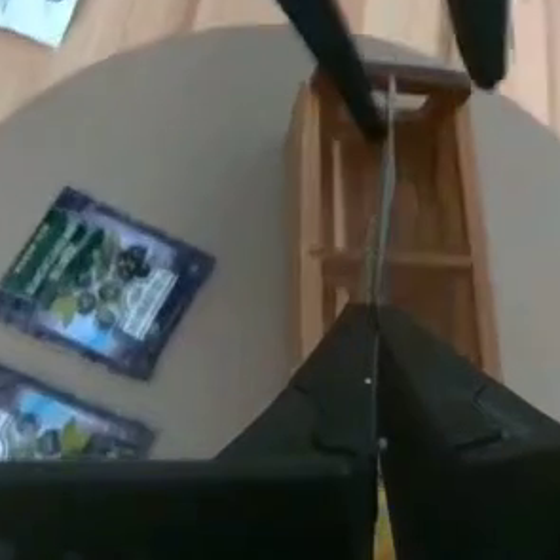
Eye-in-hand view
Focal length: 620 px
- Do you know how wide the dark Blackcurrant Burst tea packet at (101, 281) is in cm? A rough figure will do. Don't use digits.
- Seven centimetres
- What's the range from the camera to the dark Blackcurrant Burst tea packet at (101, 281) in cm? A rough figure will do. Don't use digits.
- Twenty-six centimetres
